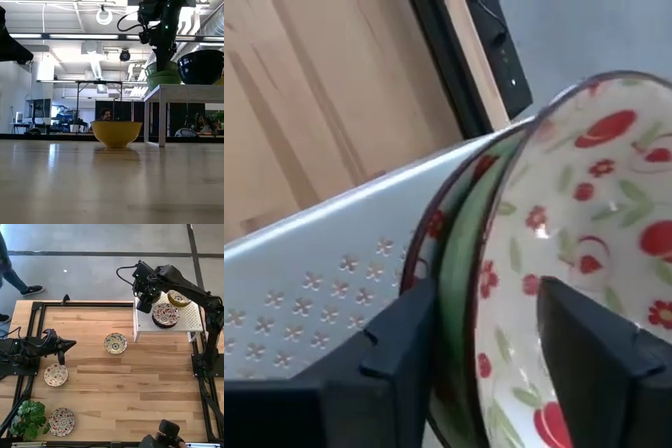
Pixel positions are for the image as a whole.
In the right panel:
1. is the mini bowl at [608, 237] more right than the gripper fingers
Yes.
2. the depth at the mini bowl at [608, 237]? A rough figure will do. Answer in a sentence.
The estimated depth of the mini bowl at [608, 237] from the camera is 15 centimeters.
